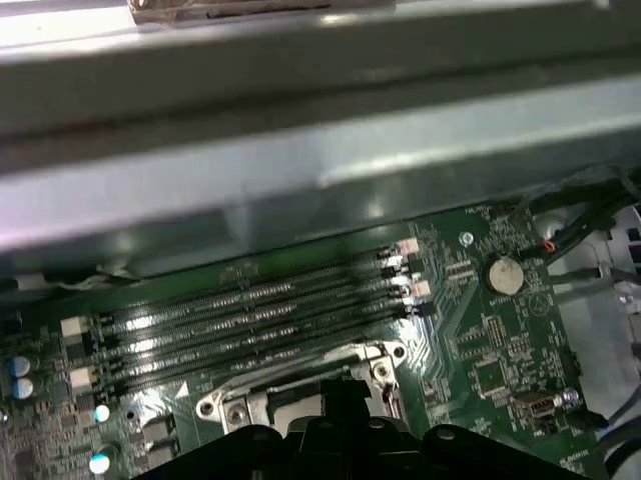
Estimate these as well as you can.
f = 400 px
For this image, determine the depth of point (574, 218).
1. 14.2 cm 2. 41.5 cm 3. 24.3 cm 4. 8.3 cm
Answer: 3
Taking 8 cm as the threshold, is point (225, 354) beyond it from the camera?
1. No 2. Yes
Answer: 2
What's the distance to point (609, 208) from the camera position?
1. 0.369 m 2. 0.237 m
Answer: 2
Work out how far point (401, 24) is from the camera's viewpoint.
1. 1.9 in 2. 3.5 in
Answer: 1
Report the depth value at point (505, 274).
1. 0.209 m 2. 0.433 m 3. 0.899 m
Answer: 1
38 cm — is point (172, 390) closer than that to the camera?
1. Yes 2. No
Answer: 1
